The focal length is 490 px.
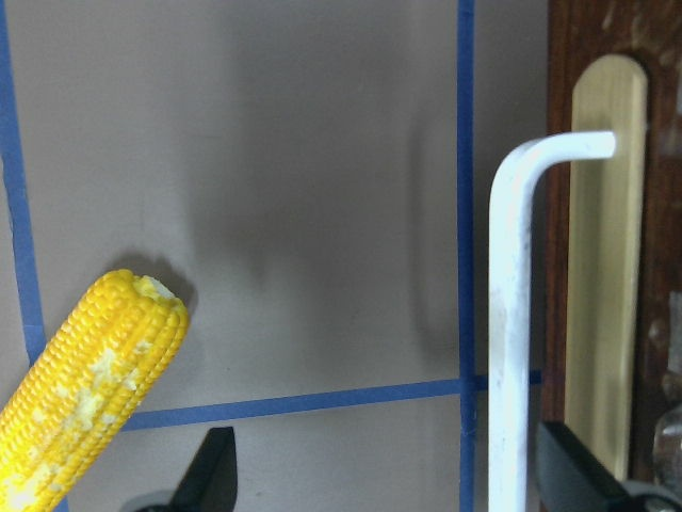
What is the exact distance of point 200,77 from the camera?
0.845 ft

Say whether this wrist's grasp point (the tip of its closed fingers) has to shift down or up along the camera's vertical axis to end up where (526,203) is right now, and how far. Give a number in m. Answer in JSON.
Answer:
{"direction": "up", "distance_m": 0.072}

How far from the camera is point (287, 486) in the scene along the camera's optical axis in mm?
298

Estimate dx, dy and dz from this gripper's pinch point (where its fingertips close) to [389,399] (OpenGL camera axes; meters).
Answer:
(0.015, -0.029, -0.142)

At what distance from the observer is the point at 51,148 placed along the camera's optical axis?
250 mm

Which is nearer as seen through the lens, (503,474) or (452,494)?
(503,474)

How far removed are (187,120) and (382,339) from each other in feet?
0.540

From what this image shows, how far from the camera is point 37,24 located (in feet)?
0.790

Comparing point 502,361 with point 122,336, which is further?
point 122,336

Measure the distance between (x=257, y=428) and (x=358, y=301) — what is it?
95mm

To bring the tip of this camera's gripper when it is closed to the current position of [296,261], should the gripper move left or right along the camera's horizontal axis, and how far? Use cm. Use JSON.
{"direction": "left", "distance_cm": 3.9}

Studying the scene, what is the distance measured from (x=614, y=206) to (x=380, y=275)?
0.146 metres

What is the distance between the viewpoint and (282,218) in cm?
27.5

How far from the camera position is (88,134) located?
0.252 meters

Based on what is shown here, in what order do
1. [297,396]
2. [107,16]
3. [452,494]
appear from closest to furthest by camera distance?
[107,16]
[297,396]
[452,494]

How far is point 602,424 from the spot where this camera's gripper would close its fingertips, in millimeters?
82

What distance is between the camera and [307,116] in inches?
10.63

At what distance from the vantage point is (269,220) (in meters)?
0.274

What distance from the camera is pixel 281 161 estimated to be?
271 millimetres

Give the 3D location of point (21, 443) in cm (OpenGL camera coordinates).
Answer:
(-14.7, -8.5, -22.5)

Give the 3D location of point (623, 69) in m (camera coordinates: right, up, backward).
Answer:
(0.089, 0.060, -0.157)

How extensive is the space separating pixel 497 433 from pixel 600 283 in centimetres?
6.7

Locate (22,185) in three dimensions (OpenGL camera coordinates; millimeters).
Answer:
(-163, 37, -250)

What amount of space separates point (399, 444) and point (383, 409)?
1.03 inches

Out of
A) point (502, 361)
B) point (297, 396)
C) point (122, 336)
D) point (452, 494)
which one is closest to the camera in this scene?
point (502, 361)

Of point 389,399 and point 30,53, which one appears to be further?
point 389,399

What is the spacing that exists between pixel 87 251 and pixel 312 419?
0.516 feet
